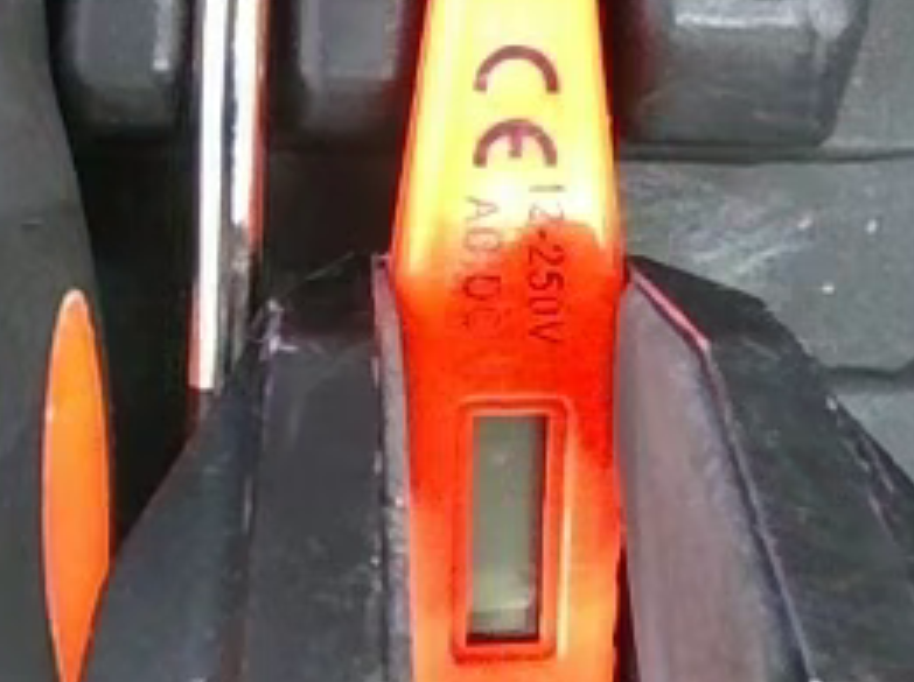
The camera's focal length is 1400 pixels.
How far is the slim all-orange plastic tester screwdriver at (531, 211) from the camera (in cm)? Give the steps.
Real size ≈ 1.4 cm
Endpoints: (400, 211), (614, 211)
Size in the image = 614 - 400 = 214 px
Depth = focal length × real size / size in the image = 1400 × 1.4 / 214 = 9.2 cm
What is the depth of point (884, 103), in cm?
11.0
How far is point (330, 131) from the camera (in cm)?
9.7
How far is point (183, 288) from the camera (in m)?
0.099
